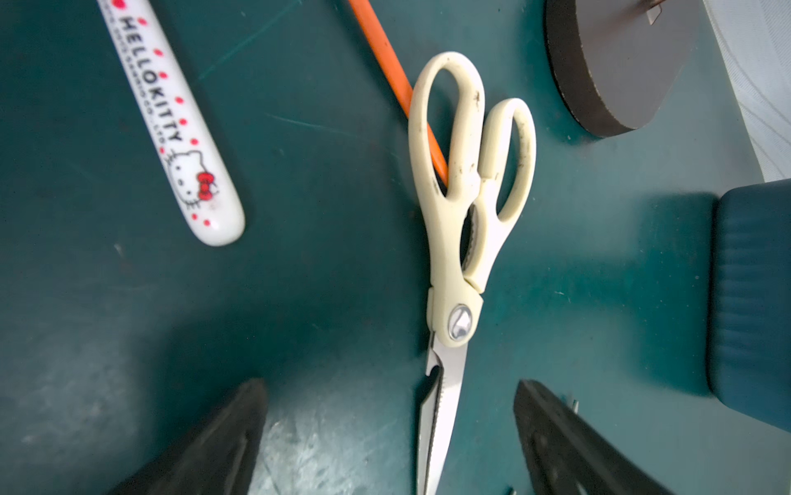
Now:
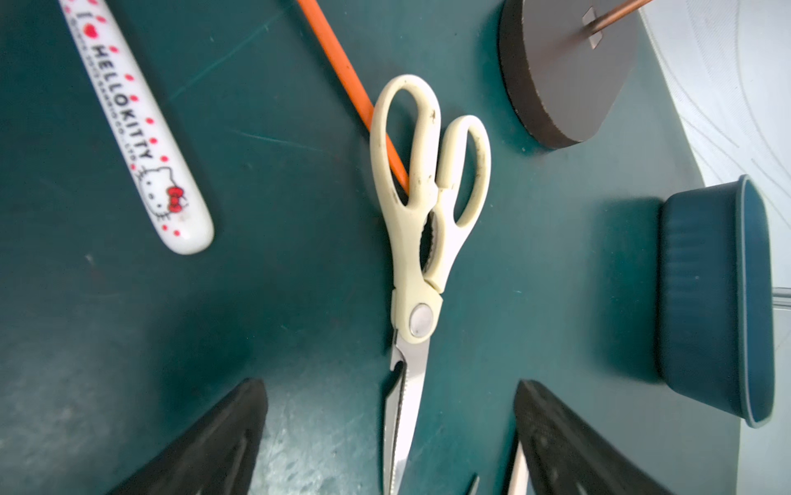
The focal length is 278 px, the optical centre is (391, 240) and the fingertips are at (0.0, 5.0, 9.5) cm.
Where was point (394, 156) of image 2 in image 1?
[433, 143]
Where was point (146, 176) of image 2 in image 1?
[175, 160]
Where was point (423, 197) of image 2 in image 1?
[464, 188]
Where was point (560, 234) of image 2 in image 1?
[606, 231]
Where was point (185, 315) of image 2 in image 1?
[214, 310]
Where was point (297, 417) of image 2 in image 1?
[328, 422]
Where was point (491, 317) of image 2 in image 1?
[532, 321]
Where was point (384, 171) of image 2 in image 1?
[424, 159]
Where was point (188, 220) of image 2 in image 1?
[218, 209]
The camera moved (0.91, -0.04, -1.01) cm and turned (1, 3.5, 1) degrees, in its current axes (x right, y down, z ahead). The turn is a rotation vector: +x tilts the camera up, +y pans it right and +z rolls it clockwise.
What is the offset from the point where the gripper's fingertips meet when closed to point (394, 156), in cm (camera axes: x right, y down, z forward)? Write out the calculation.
Same point in image 1: (433, 143)
Lens distortion: small
With the camera's turn undone = (433, 143) rotated by (-1, -3.5, -1) degrees = (414, 149)
Disparity in x = 414 - 394 = 20 px
Pixels from centre = 414 - 391 = 23 px
Depth = (focal length · move right - pixels from centre · move ahead) / disparity = (278 · 0.91 - 23 · (-1.01)) / 20 = (252.98 - (-23.23)) / 20 = 276.21 / 20 = 13.8 cm
Right of the camera ≈ 0.2 cm
Down from the camera ≈ -3.9 cm
From the fingertips = (right, down, depth) - fingertips = (0.2, -3.9, 13.8) - (0.0, 5.0, 9.5) = (0.2, -8.9, 4.3) cm
Between the fingers? no
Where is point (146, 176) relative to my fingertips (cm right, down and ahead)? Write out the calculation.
Same point in image 1: (175, 160)
Lens distortion: small
With the camera's turn undone = (175, 160) rotated by (-1, -3.5, -1) degrees = (146, 165)
Disparity in y = 165 - 176 = -11 px
Pixels from centre = 165 - 240 = -75 px
Depth = (focal length · move down - pixels from centre · move ahead) / disparity = (278 · (-0.04) - (-75) · (-1.01)) / (-11) = (-11.12 - 75.75) / (-11) = -86.87 / (-11) = 7.9 cm
Right of the camera = (x - centre x) · depth / focal length = (146 - 391) · 7.9 / 278 = -7.0 cm
Down from the camera = (y - centre y) · depth / focal length = (176 - 240) · 7.9 / 278 = -1.8 cm
From the fingertips = (right, down, depth) - fingertips = (-7.0, -1.8, 7.9) - (0.0, 5.0, 9.5) = (-7.0, -6.8, -1.6) cm
Between the fingers? no
